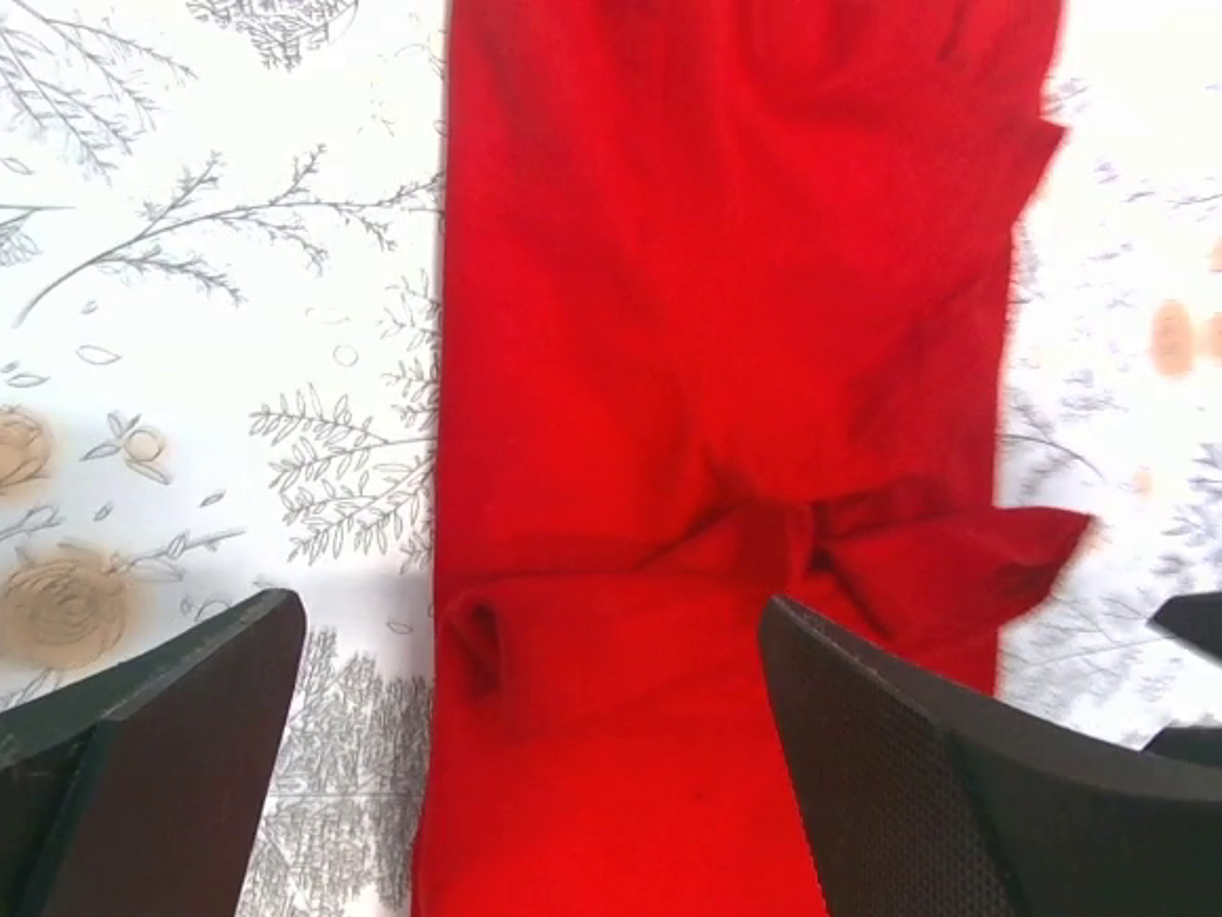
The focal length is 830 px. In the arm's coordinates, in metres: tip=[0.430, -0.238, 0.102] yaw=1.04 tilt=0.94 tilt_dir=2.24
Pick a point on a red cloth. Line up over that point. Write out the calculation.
Red cloth: at (732, 211)
Spot straight below the gripper: (387, 573)
Gap right in the image ≈ 0.107 m
Gap up in the image ≈ 0.110 m
Image right, in the arm's axes = (cos(yaw), sin(yaw)) = (cos(1.04), sin(1.04)) = (0.506, 0.862)
Image up, in the arm's axes = (-sin(yaw), cos(yaw)) = (-0.862, 0.506)
Move = gap right · image right + gap up · image up = 0.107 · (0.506, 0.862) + 0.110 · (-0.862, 0.506) = (-0.041, 0.148) m
New position = tip + move = (0.430, -0.238) + (-0.041, 0.148) = (0.389, -0.090) m
Length of the move = √((-0.041)² + 0.148²) = 0.154 m
Lined up already (within 0.02 m)? 0.154 ≥ 0.02, so no
